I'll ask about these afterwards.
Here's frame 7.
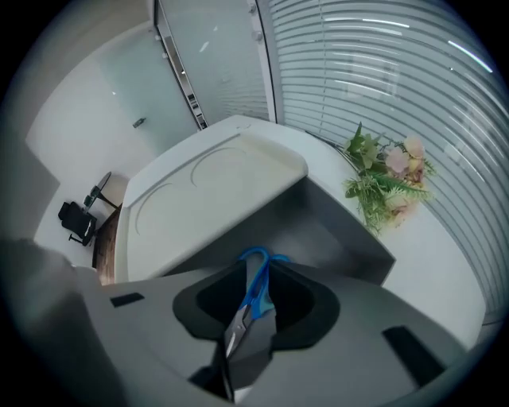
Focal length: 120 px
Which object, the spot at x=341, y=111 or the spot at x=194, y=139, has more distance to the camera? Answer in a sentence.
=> From the camera's viewpoint, the farther of the spot at x=341, y=111 and the spot at x=194, y=139 is the spot at x=194, y=139.
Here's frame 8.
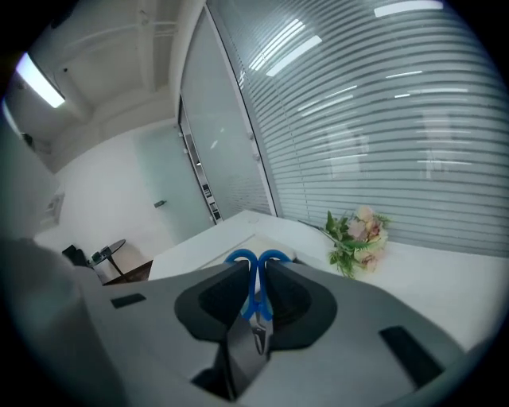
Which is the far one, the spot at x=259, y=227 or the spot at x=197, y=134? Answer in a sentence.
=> When the spot at x=259, y=227 and the spot at x=197, y=134 are compared by camera distance, the farther is the spot at x=197, y=134.
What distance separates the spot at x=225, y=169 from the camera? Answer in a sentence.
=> From the viewpoint of this photo, the spot at x=225, y=169 is 85.0 centimetres away.
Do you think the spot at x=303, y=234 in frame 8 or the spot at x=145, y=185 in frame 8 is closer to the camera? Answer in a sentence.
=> Of the two, the spot at x=303, y=234 in frame 8 and the spot at x=145, y=185 in frame 8, the one nearest the camera is the spot at x=303, y=234 in frame 8.
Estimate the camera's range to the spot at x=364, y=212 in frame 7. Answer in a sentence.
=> The spot at x=364, y=212 in frame 7 sits 13.6 centimetres from the camera.
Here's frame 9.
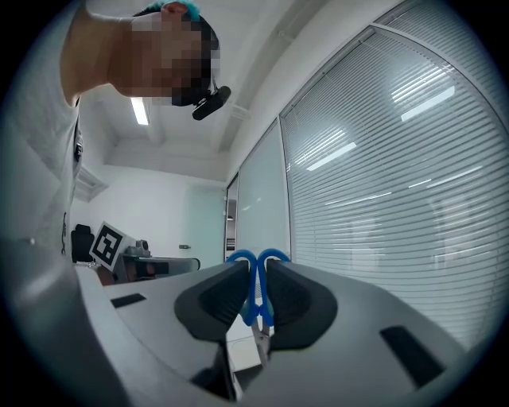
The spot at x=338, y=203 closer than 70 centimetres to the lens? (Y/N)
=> Y
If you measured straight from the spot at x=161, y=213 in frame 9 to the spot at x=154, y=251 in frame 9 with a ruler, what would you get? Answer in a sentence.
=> The distance from the spot at x=161, y=213 in frame 9 to the spot at x=154, y=251 in frame 9 is 74.6 centimetres.
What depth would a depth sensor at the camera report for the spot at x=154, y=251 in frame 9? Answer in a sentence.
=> Along the camera's viewing axis, the spot at x=154, y=251 in frame 9 is 177.3 centimetres out.
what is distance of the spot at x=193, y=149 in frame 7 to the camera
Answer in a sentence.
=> The spot at x=193, y=149 in frame 7 is at a depth of 38.1 centimetres.
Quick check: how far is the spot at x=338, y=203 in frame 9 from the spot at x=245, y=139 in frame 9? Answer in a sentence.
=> A string stretched from the spot at x=338, y=203 in frame 9 to the spot at x=245, y=139 in frame 9 would measure 177.9 centimetres.
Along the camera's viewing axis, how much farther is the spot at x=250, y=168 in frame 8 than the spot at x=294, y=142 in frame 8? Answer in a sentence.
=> The depth gap between the spot at x=294, y=142 in frame 8 and the farther spot at x=250, y=168 in frame 8 is 23.3 centimetres.
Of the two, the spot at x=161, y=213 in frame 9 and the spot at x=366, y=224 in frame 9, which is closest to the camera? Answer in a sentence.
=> Depth-wise, of the spot at x=161, y=213 in frame 9 and the spot at x=366, y=224 in frame 9, the nearer is the spot at x=366, y=224 in frame 9.
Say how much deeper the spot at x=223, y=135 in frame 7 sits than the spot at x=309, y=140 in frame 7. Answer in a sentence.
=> Along the viewing axis, the spot at x=223, y=135 in frame 7 lies beyond the spot at x=309, y=140 in frame 7 by 11.1 centimetres.
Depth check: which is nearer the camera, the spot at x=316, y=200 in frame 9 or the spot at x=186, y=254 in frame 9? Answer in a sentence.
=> Weighing the spot at x=316, y=200 in frame 9 against the spot at x=186, y=254 in frame 9 for camera distance, the nearer is the spot at x=316, y=200 in frame 9.
